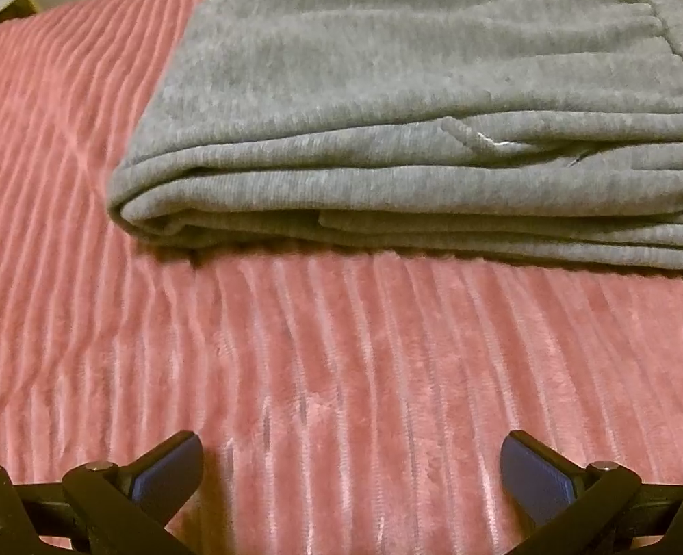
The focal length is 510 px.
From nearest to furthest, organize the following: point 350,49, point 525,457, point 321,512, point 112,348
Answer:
point 525,457 → point 321,512 → point 112,348 → point 350,49

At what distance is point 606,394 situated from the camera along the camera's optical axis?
0.17 m

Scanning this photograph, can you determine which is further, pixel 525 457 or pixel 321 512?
pixel 321 512

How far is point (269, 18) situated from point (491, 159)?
0.14 metres

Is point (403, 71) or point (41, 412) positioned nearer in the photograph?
point (41, 412)

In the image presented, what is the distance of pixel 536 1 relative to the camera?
0.24 metres

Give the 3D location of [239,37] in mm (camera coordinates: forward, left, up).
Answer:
(215, 47, 110)

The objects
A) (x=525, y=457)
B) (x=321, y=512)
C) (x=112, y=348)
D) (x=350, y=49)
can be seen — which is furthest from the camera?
(x=350, y=49)

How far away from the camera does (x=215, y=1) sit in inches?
9.05

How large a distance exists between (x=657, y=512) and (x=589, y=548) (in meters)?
0.03

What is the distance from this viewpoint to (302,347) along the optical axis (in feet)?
0.59

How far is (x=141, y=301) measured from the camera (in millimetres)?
194

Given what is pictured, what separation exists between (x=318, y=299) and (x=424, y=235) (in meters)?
0.05

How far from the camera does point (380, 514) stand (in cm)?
14.6

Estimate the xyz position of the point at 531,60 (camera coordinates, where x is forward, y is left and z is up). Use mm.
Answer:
(193, -79, 93)

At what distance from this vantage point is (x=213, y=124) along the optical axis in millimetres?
176

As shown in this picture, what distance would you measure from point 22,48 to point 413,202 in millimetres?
401

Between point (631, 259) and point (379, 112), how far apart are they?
0.394ft

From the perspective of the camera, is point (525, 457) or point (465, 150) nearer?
point (525, 457)

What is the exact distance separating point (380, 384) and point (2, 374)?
0.15 m

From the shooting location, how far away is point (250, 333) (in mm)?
182

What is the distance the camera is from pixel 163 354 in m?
0.18

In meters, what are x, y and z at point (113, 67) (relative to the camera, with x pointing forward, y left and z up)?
(0.316, 0.159, 0.150)
